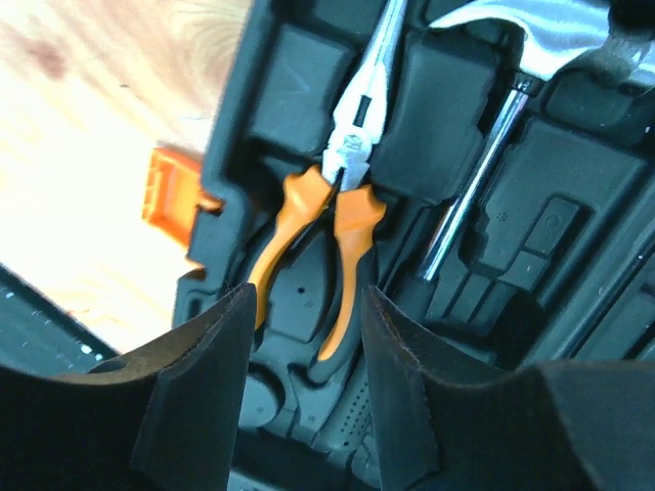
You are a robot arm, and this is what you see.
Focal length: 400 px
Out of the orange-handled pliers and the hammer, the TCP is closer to the orange-handled pliers.
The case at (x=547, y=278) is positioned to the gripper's right.
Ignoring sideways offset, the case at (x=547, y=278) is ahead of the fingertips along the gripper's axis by 5 millimeters.
